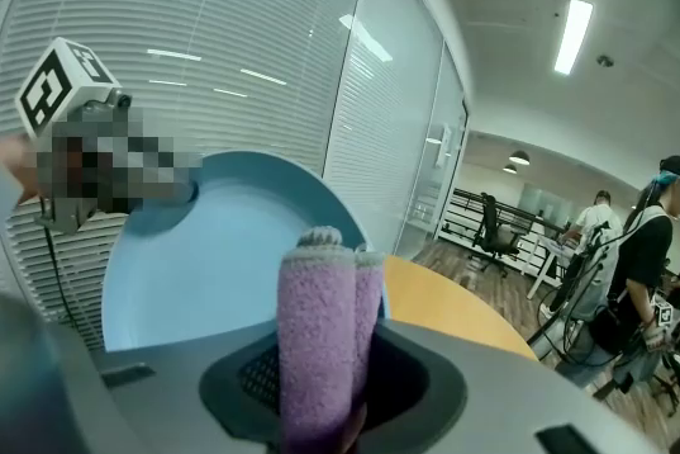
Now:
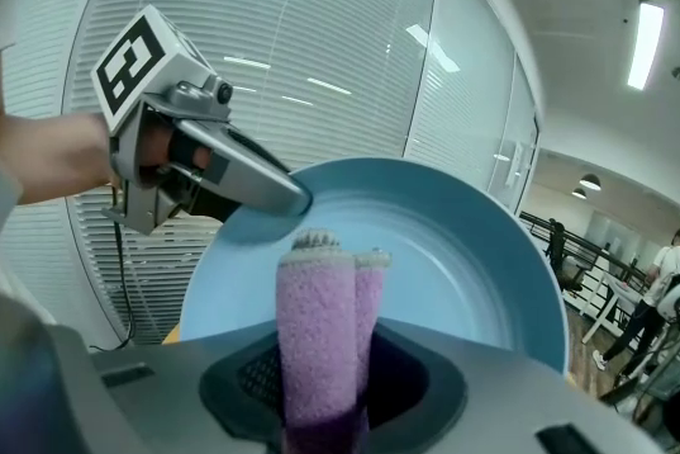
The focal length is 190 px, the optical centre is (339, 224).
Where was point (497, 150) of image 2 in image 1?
[425, 133]
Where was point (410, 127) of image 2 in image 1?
[340, 115]
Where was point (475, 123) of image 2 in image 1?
[408, 111]
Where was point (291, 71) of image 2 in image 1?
[219, 63]
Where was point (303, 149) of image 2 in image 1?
[232, 139]
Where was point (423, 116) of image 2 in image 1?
[354, 104]
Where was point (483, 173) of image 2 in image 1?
[413, 155]
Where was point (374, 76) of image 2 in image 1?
[303, 66]
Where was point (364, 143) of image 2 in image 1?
[294, 132]
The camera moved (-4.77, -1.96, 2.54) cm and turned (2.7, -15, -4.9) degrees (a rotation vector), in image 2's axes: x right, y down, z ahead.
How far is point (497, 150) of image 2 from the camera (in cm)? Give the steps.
Match in image 1: (425, 133)
Lens distortion: too large to triangulate
Estimated depth ≈ 114.5 cm
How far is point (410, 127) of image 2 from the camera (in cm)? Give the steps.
Match in image 1: (340, 115)
Lens distortion: too large to triangulate
Estimated depth ≈ 67.1 cm
